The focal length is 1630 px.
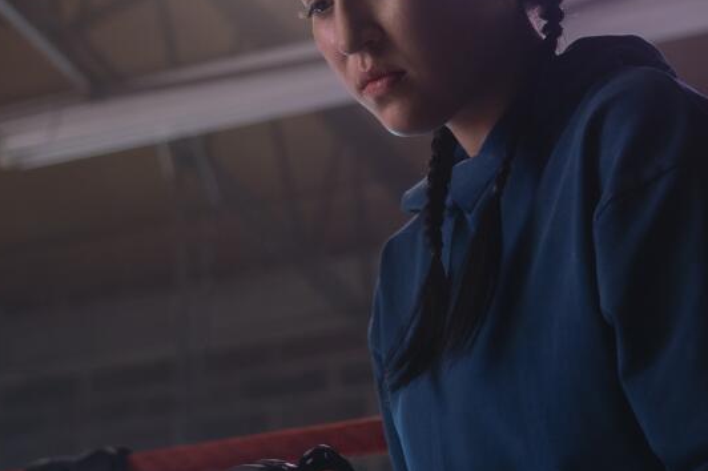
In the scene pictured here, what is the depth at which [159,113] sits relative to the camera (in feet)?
15.1

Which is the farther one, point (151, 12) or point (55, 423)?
point (55, 423)

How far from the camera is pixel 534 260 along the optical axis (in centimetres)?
84

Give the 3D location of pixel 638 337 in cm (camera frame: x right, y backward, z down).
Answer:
(13, -75, 5)

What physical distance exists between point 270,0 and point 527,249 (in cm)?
444

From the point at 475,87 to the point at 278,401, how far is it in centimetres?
596

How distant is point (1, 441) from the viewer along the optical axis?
23.7 feet

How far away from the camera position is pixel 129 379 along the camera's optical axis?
7.13 meters

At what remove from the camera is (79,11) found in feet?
15.8

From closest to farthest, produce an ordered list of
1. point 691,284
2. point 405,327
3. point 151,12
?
point 691,284 < point 405,327 < point 151,12

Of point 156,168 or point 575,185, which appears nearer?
point 575,185

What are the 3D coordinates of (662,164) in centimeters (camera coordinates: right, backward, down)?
(15, -77, -3)

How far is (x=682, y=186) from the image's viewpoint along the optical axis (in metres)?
0.76

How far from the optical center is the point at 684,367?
725 mm

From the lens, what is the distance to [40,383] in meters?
7.28

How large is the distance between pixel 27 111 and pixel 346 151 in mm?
1766

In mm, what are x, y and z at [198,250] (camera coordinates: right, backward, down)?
(-641, -6811, 64)

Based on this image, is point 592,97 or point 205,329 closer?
point 592,97

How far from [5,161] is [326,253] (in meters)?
2.39

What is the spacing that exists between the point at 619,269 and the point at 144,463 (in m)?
0.92

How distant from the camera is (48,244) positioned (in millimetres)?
6881

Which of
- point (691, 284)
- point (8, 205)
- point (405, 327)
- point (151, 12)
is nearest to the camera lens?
point (691, 284)

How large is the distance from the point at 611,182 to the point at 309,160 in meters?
5.46
